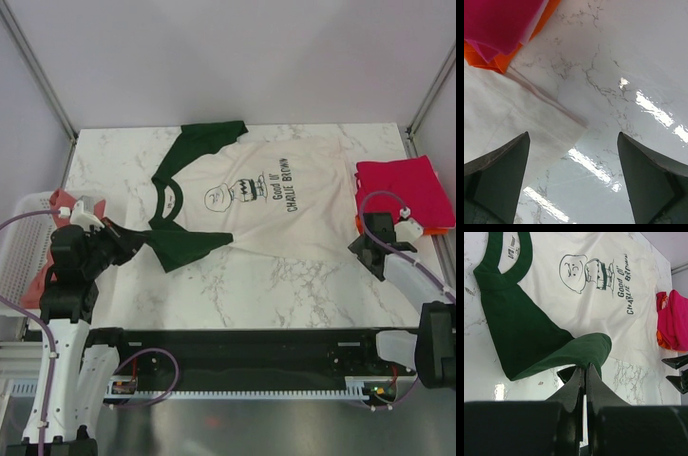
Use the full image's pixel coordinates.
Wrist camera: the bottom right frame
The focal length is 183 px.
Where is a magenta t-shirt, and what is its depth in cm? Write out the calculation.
Position in the image: (681, 323)
Edge pixels: (671, 290), (679, 351)
Apparent size = √((679 - 671)² + (351 - 290)²) = 62 px
Physical size ≈ 23.1 cm
Depth = focal length × physical size / apparent size = 183 × 23.1 / 62 = 68.2 cm
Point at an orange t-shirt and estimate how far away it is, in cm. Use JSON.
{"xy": [662, 341], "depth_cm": 68.9}
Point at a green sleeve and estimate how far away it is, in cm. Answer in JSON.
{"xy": [528, 340], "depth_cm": 33.1}
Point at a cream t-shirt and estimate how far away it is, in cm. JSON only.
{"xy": [552, 302], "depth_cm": 38.0}
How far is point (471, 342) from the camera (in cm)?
27.2
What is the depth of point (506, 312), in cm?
30.8
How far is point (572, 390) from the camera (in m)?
0.09
